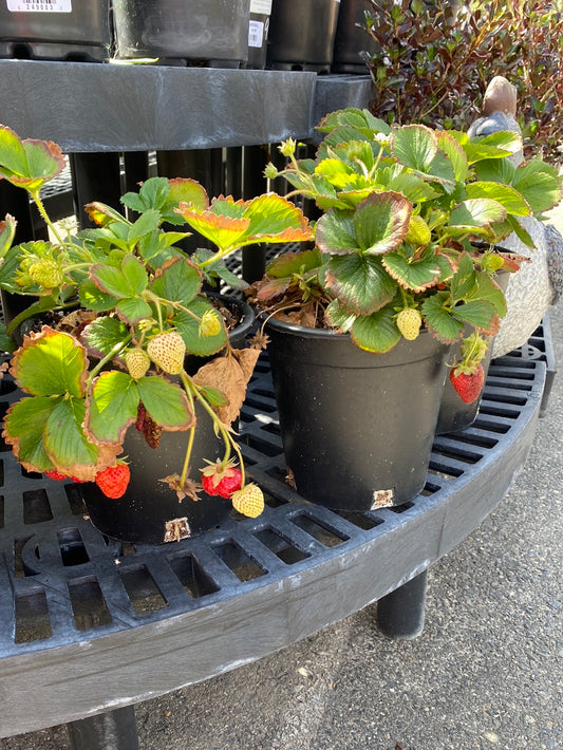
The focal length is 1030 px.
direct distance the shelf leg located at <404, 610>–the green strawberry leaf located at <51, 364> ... 49.7 centimetres.
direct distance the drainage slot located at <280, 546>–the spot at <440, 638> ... 29.0 centimetres.
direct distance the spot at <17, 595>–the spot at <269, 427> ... 37.8 centimetres.
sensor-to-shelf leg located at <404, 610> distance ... 106.1 centimetres.
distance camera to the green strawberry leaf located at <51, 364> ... 74.6 centimetres.
